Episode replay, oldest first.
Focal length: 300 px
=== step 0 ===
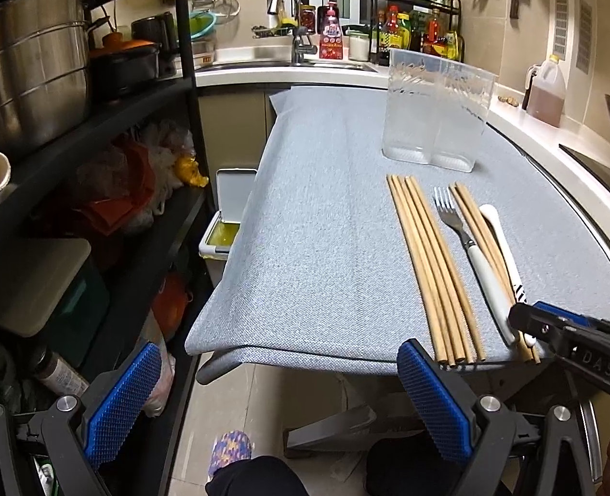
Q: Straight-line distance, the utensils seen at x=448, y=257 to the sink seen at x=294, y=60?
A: 47 in
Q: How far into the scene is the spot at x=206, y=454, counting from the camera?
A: 28 in
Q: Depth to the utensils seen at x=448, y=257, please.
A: 9 in
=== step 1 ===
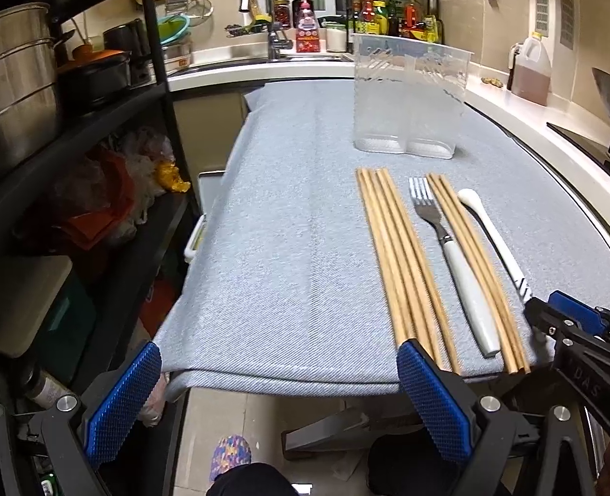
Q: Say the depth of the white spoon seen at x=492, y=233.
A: 10 in
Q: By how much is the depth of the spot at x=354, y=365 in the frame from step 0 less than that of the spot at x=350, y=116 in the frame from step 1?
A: 12 in
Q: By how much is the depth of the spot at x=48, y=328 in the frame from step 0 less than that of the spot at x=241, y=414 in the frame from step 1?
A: 19 in
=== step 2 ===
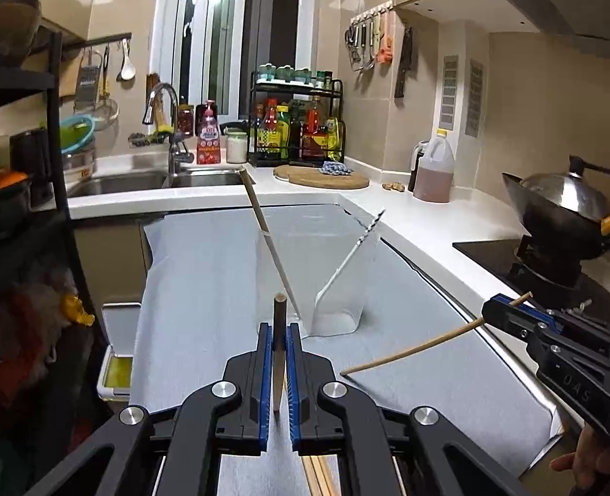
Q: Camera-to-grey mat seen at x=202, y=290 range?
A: 18 in
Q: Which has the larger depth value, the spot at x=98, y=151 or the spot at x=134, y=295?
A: the spot at x=98, y=151
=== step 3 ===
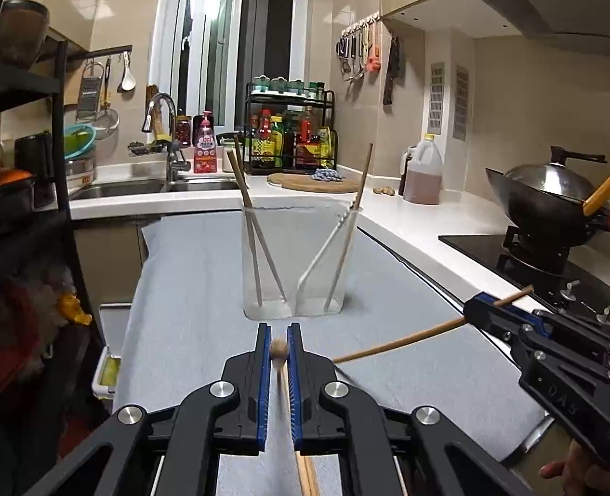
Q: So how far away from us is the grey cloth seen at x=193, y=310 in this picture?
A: 15 in
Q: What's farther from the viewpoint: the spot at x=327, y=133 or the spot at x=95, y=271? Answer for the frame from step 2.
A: the spot at x=327, y=133
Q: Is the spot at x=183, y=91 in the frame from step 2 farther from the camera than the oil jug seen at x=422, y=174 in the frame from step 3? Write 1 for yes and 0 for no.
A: 1
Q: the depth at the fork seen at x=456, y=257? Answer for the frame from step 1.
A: 8 in
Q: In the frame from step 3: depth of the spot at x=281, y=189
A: 38 in
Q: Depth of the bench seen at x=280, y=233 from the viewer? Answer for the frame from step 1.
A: 10 in
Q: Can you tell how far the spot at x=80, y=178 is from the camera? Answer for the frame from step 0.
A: 20 in
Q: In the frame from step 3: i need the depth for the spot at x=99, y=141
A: 42 in
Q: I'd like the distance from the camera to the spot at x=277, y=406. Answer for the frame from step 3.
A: 10 in
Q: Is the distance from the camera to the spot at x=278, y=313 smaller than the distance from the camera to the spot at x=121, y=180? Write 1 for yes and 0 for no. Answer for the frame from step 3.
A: 1
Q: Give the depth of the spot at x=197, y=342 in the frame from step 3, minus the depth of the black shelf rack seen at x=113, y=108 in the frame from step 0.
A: -6 in
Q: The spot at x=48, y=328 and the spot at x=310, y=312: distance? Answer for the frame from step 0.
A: 18 in
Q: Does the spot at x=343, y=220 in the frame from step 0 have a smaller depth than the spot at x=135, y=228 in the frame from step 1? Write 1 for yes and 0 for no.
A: 1
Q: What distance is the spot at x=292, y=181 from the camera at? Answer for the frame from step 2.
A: 38 in
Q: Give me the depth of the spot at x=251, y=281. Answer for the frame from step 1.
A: 8 in
